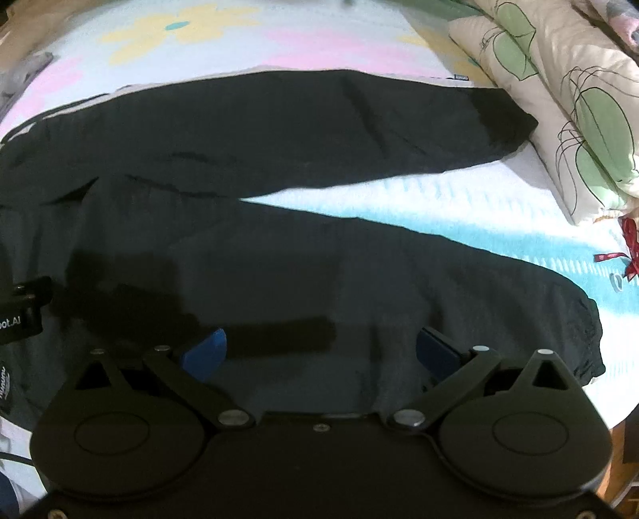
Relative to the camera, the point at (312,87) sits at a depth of three hundred twenty-one millimetres.
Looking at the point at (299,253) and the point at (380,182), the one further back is the point at (380,182).
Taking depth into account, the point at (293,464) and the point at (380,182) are two hundred fifty-eight millimetres apart.
